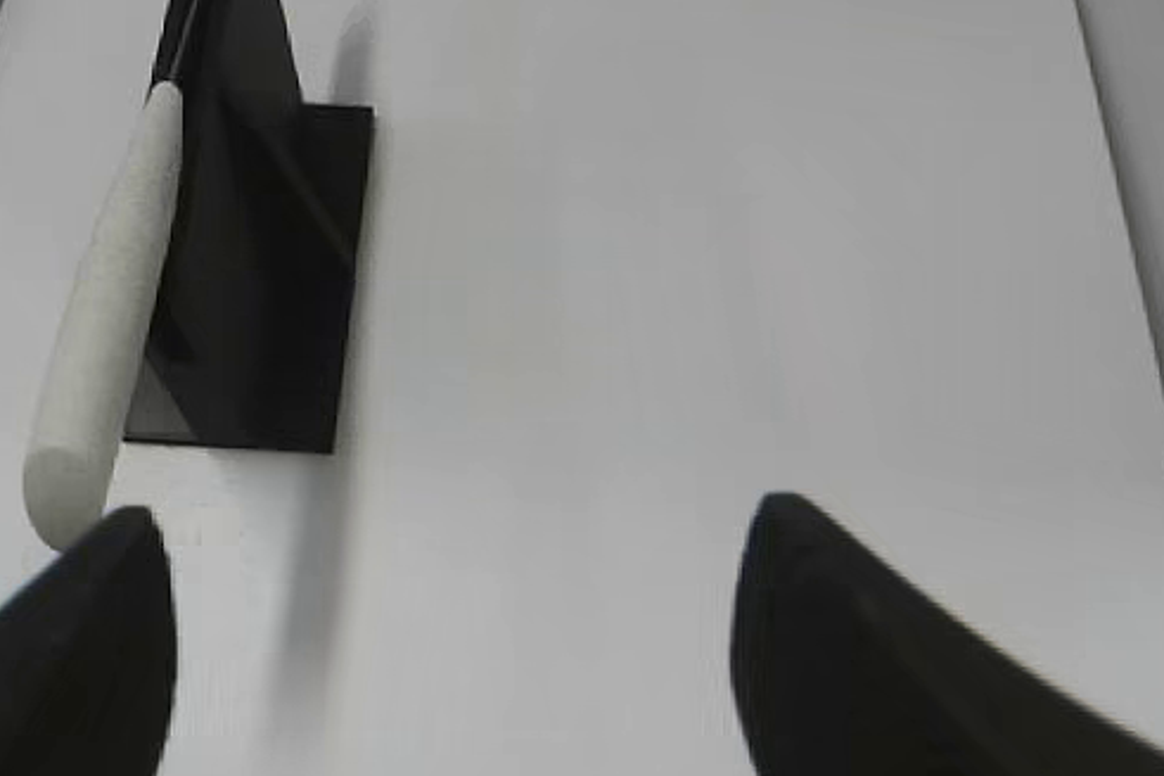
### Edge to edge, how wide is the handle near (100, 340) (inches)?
0.8 in

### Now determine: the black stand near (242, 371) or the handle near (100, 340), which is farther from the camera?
the black stand

